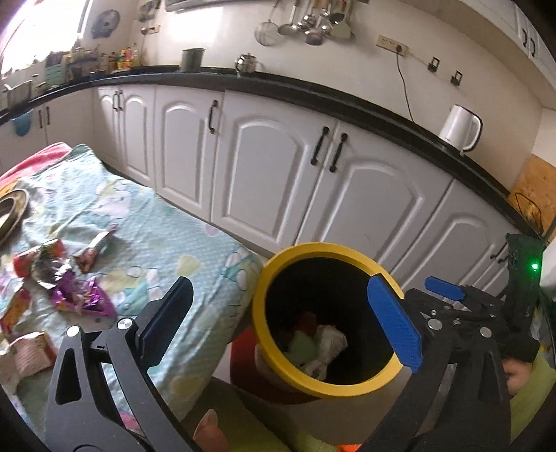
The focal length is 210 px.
Input: The point at (345, 118) and the steel teapot at pixel (247, 63): which of them is farther from the lens?
Output: The steel teapot at pixel (247, 63) lies farther out.
Input: For this image, determine the depth of the point at (210, 356). [inches]
Output: About 6.5 in.
Input: In the actual world, the steel teapot at pixel (247, 63) is how far from the point at (228, 109)? [inches]
Output: Looks like 20.6 in.
Input: Which is further off, the point at (374, 348) or the point at (228, 109)?
Output: The point at (228, 109), I'd say.
Input: Estimate the camera's range to the point at (350, 297). [inches]
Output: It's roughly 15.9 in from the lens.
Input: How far away does the point at (151, 135) sit from the point where this was shot? [inches]
Output: That's 33.4 in.
